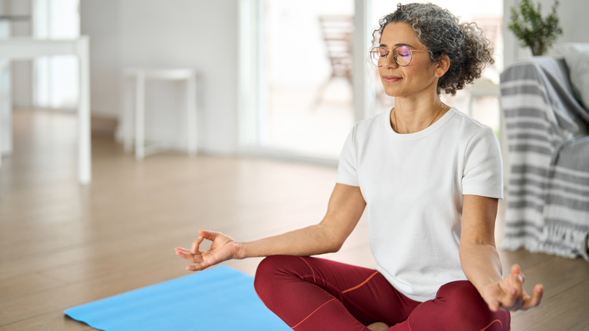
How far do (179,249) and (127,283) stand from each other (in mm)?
905

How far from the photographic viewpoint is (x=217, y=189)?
3.80 meters

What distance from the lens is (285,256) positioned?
1.48 m

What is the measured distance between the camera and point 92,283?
2.21m

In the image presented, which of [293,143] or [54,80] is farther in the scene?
[54,80]

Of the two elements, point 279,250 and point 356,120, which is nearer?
point 279,250

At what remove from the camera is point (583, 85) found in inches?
107

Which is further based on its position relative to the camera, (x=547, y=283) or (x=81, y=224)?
(x=81, y=224)

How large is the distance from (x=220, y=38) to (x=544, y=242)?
10.1 feet

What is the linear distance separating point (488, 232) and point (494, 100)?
8.81ft

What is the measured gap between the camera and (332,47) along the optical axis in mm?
4457

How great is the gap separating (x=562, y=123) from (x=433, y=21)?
54.5 inches

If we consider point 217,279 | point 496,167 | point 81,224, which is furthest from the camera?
point 81,224

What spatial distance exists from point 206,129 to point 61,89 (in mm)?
3423

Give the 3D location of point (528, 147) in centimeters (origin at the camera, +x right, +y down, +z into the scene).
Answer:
(88, -7, 257)

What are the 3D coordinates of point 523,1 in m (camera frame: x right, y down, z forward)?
(1.13, -0.81, 3.36)

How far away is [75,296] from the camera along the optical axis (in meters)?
2.08

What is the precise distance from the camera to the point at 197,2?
16.4 ft

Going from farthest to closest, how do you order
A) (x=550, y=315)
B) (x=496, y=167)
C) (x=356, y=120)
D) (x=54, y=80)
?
(x=54, y=80)
(x=356, y=120)
(x=550, y=315)
(x=496, y=167)

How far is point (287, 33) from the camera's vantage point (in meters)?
4.72

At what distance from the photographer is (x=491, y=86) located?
341 cm

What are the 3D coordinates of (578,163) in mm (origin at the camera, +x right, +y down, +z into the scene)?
(999, -7, 2398)

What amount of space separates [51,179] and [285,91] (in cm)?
169
